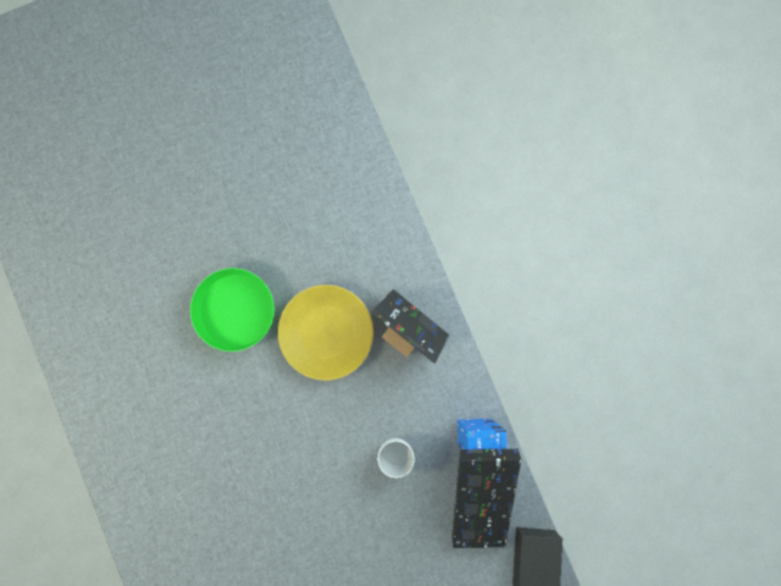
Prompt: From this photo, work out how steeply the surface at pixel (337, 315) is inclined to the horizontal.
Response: 2 degrees.

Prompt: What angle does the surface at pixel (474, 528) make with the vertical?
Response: 52 degrees.

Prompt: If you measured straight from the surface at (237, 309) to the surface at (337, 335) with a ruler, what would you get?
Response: 0.185 metres.

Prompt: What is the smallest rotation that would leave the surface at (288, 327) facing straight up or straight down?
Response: 35 degrees.

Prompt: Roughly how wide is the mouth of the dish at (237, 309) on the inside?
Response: 0.142 metres.

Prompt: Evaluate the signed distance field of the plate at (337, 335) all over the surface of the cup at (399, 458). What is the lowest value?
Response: 0.131 metres.

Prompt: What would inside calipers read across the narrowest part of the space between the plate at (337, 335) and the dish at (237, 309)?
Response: 0.012 metres.

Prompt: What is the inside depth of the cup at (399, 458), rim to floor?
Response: 0.055 metres.

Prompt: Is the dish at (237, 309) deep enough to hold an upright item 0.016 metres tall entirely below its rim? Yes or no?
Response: Yes.

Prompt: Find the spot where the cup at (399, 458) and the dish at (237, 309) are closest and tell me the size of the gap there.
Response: 0.276 metres.

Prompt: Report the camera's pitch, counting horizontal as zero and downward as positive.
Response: 86 degrees.

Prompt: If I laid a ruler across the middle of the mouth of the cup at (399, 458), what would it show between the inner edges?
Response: 0.058 metres.

